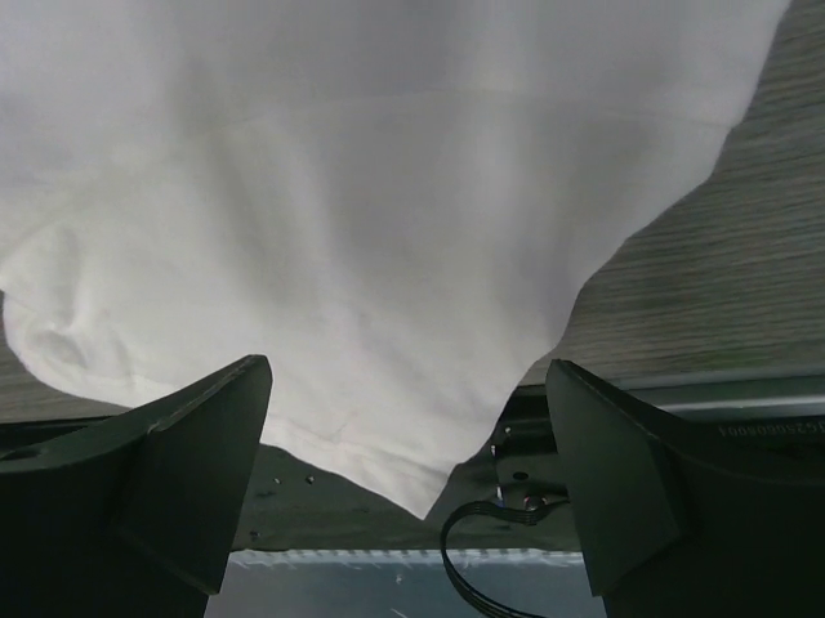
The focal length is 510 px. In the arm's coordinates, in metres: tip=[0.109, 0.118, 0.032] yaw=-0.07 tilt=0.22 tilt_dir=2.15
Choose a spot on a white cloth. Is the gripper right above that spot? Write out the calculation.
White cloth: pixel (374, 193)
Going straight down, the gripper lands at: (416, 315)
Error right in the picture ≈ -0.012 m
Error up in the picture ≈ 0.044 m
Picture right, in the arm's axes = (cos(yaw), sin(yaw)) = (cos(-0.07), sin(-0.07)) = (0.998, -0.070)
Picture up, in the arm's axes = (-sin(yaw), cos(yaw)) = (0.070, 0.998)
Move = error right × picture right + error up × picture up = -0.012 × (0.998, -0.070) + 0.044 × (0.070, 0.998) = (-0.009, 0.045) m
New position = tip + move = (0.109, 0.118) + (-0.009, 0.045) = (0.100, 0.163) m
Length of the move = √((-0.009)² + 0.045²) = 0.046 m
Lined up (within 0.02 m)? 0.046 ≥ 0.02, so no
